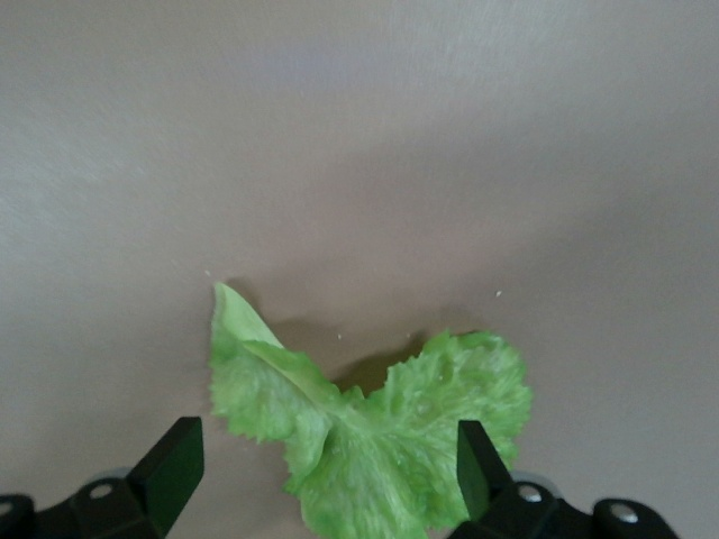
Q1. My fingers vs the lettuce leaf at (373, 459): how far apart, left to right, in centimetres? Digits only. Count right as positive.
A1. 1.6

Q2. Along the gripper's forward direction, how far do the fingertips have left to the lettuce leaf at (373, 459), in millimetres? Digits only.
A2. 30

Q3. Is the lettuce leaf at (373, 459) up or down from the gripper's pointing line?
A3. down

